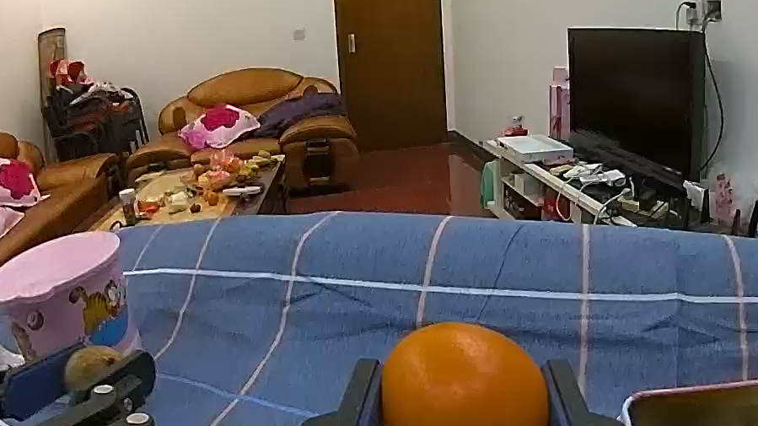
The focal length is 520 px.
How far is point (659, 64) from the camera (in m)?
1.46
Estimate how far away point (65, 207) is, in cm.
214.6
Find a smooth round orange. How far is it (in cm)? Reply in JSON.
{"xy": [463, 396], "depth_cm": 10.0}
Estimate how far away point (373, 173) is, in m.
3.68
